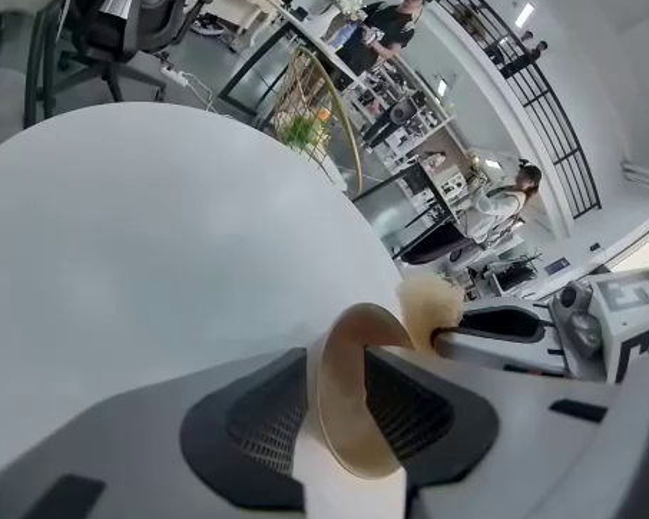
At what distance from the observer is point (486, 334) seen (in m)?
0.138

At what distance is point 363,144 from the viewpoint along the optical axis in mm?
3446

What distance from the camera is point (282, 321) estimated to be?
168 millimetres

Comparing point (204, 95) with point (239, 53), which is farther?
point (239, 53)

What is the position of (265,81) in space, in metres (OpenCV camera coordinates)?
(-0.662, -1.909, 1.851)

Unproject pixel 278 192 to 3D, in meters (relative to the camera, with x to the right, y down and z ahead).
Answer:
(-0.049, -0.070, 0.219)

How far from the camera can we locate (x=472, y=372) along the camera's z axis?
0.066 m

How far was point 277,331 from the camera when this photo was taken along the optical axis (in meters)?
0.160

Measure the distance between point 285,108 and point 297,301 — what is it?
71.9cm

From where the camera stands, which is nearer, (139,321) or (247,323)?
(139,321)

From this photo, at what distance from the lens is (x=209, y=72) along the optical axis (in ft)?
4.167

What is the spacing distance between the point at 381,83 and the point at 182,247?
493.4 centimetres

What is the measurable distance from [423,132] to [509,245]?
2.942 m

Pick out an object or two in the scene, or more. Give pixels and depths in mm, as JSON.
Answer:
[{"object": "sponge", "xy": [430, 298], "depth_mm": 152}]

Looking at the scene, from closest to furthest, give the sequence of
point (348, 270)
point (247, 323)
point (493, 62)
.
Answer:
1. point (247, 323)
2. point (348, 270)
3. point (493, 62)

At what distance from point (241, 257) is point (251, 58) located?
1.607 metres

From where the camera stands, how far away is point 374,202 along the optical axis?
8.083ft

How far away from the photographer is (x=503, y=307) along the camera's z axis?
158mm
